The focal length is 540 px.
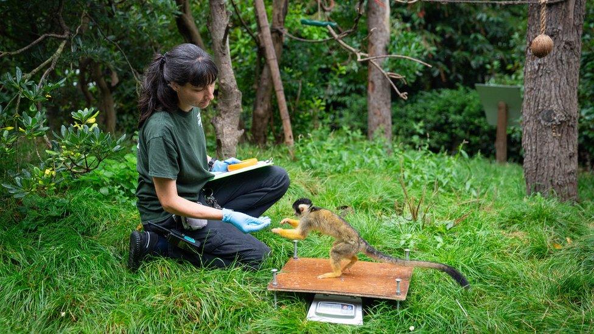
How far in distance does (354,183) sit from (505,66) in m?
8.59

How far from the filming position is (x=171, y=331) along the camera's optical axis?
3148 millimetres

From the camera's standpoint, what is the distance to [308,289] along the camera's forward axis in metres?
3.18

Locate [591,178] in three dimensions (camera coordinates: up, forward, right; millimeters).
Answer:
(-160, 7453, 4078)

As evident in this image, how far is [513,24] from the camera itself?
36.8 ft

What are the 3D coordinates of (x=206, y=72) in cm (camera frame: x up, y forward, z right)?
(57, 322, -54)

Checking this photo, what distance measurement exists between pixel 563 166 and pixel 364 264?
2.92m

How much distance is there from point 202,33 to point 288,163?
2.90 m

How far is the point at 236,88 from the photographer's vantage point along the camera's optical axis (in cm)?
554

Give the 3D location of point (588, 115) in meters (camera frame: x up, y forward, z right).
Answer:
(0.75, 7.75, 4.19)

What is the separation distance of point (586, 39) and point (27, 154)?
7463 mm

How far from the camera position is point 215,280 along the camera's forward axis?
3.47 metres

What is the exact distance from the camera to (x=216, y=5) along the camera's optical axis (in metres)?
5.36

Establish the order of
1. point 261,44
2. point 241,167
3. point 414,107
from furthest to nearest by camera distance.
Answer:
1. point 414,107
2. point 261,44
3. point 241,167

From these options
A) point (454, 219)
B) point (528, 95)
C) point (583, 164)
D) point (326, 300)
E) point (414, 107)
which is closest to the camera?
point (326, 300)

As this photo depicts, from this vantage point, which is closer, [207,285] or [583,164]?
[207,285]

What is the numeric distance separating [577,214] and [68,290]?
4578 mm

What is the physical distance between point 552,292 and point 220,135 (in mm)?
3388

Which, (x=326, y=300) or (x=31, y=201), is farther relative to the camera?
(x=31, y=201)

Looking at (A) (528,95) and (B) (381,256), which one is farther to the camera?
(A) (528,95)

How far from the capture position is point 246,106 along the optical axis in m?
8.91

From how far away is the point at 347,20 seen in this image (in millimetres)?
9258

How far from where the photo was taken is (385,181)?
18.5 feet
